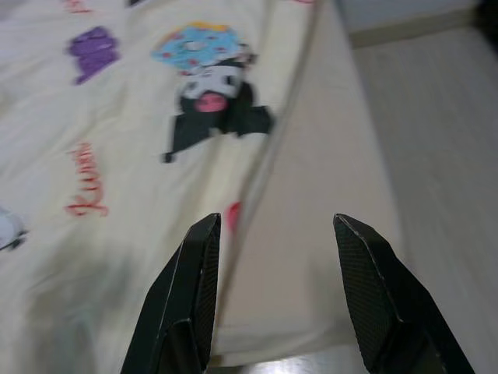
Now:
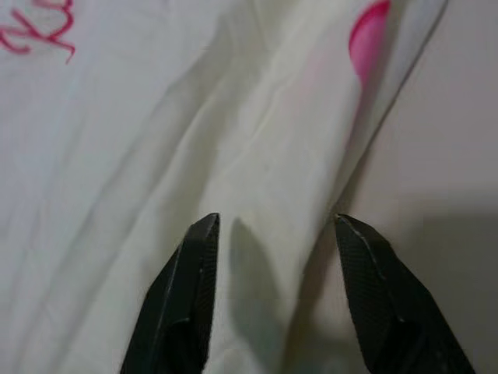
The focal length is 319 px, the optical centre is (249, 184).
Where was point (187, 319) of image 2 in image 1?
on the gripper
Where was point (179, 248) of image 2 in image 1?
on the gripper
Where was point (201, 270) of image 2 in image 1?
on the gripper
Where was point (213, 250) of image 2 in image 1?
on the gripper
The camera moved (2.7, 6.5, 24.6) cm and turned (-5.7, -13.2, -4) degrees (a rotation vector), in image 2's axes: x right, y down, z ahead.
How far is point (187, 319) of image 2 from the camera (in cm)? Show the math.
Match in image 1: it moves with the camera, so can't triangulate
Estimated depth ≈ 6.7 cm
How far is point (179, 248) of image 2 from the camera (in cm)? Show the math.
Match in image 1: it moves with the camera, so can't triangulate
Estimated depth ≈ 8.5 cm
